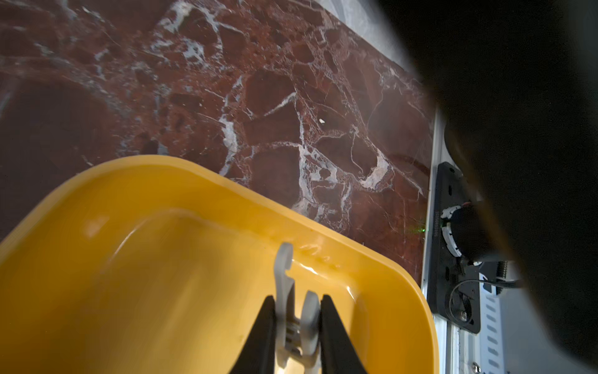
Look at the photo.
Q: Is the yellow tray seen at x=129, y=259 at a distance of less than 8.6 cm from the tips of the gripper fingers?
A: no
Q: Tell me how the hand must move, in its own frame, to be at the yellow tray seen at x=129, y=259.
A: 11.9 cm to the left / 2.2 cm down / 4.8 cm forward
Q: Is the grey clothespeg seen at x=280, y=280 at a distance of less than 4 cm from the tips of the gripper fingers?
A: yes
